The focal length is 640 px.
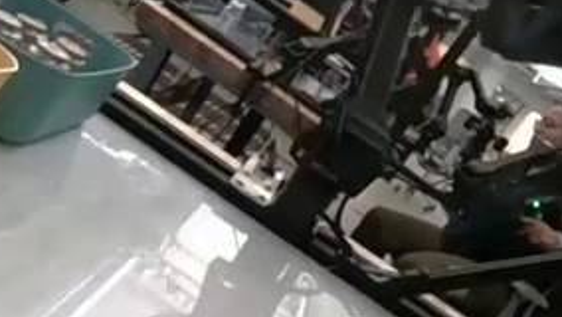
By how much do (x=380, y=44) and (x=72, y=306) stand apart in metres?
0.444

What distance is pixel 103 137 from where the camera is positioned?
0.675m

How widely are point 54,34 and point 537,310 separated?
2.056ft

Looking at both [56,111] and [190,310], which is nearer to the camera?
[190,310]

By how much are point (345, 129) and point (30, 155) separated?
12.19 inches

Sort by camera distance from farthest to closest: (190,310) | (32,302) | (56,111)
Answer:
(56,111) > (190,310) > (32,302)

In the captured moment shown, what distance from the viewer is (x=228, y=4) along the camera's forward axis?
7.407 feet

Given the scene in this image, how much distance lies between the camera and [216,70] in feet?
5.890

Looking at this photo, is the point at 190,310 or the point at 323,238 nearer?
the point at 190,310

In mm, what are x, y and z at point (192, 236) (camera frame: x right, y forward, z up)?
(-79, 585, -72)

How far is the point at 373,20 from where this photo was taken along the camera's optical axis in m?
0.710

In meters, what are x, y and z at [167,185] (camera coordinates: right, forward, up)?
(-0.115, 0.662, -0.028)

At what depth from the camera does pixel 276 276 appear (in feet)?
2.022

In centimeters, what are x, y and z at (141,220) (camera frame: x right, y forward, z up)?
(-11.8, 55.4, -5.4)

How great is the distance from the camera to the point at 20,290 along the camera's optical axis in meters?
0.379

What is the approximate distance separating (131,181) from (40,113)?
4.39 inches

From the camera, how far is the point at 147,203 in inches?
23.34

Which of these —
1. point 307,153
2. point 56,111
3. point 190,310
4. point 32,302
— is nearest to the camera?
point 32,302

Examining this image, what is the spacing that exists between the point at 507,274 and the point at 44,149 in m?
0.499

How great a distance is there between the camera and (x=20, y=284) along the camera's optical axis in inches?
15.14

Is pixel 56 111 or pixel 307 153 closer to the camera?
pixel 56 111

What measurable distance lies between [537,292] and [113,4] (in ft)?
16.779

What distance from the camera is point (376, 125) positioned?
0.694m
